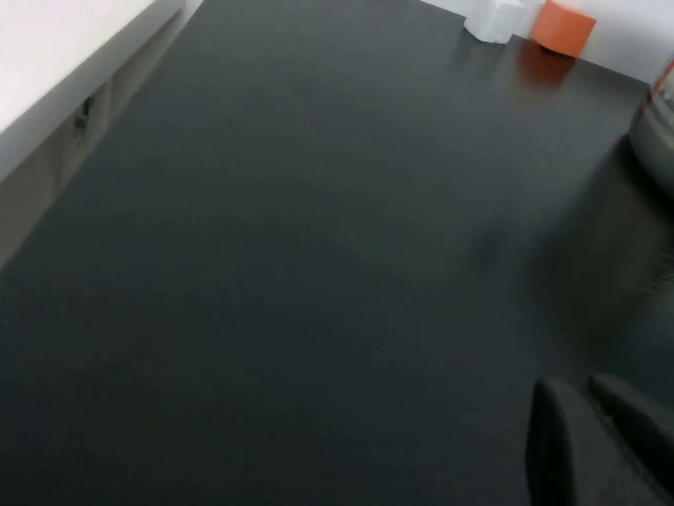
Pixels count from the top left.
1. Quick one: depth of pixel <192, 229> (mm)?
253
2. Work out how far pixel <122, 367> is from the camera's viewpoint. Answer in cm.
19.4
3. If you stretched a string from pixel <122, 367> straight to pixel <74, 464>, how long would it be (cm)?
3.4
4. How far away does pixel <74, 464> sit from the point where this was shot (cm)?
16.7
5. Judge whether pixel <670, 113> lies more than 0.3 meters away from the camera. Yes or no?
Yes
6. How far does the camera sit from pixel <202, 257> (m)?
0.243
